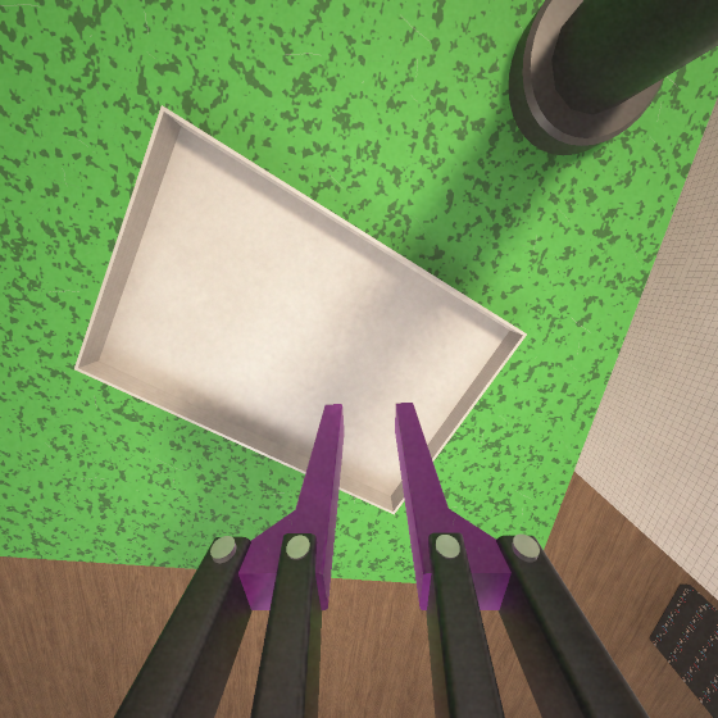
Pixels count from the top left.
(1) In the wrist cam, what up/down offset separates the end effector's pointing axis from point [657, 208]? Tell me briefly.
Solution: It's 7.2 centimetres up.
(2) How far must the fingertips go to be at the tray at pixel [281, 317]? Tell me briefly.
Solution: roughly 14.7 centimetres
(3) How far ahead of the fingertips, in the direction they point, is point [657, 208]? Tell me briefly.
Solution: 15.9 centimetres.
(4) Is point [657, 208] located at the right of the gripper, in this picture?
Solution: Yes
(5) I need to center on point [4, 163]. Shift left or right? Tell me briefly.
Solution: Looks like left.
